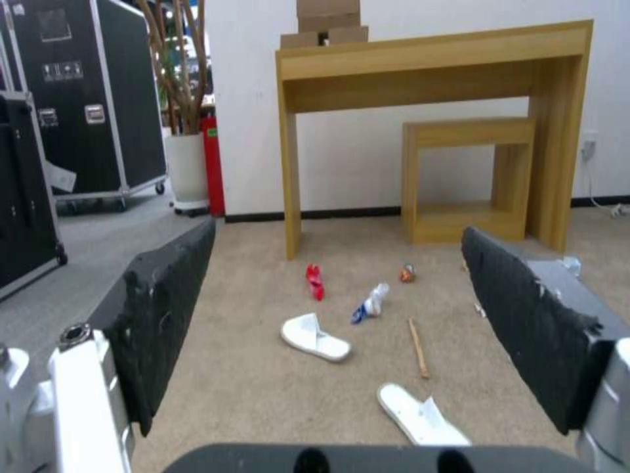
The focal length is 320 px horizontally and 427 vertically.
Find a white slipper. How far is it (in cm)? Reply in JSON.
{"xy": [420, 421], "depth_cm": 77.1}
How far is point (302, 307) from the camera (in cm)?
130.8
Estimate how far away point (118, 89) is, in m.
2.666
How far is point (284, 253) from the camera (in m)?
1.785
